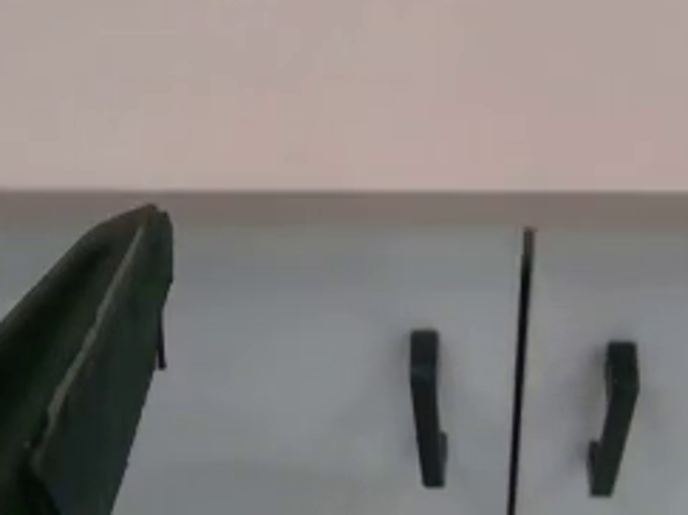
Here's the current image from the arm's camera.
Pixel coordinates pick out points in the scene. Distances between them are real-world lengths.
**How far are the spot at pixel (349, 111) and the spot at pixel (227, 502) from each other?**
approximately 26.2 cm

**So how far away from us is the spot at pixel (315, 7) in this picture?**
approximately 38.0 cm

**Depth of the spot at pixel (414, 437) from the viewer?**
approximately 43.8 cm

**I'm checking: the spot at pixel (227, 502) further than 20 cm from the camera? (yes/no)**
yes

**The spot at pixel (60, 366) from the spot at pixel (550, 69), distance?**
approximately 27.9 cm

